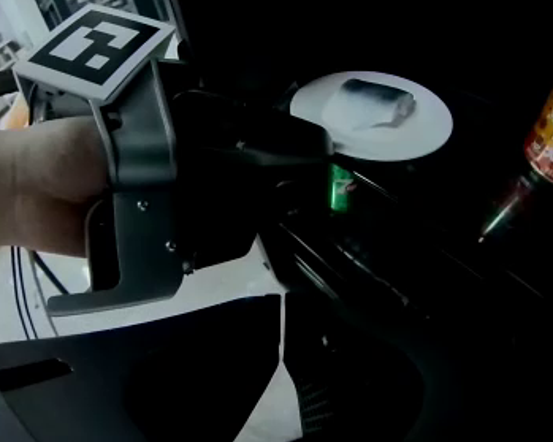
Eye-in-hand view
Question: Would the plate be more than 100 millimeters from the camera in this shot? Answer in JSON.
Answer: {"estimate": true}

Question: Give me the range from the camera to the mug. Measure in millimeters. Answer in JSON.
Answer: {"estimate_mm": null}

